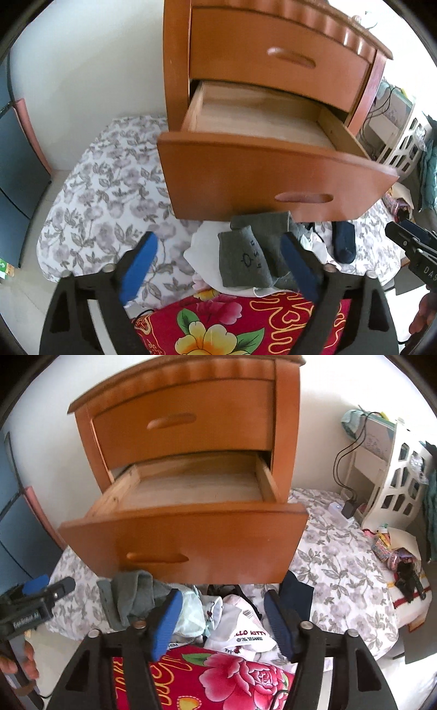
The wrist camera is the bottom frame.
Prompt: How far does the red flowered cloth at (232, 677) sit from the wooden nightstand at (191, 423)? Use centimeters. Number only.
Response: 39.9

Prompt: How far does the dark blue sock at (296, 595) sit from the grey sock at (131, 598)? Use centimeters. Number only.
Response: 33.3

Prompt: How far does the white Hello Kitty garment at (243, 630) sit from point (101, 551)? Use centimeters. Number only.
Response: 28.1

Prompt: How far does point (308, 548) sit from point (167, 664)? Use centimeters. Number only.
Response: 45.6

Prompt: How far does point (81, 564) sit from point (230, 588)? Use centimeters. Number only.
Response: 56.3

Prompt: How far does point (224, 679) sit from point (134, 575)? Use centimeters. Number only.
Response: 18.9

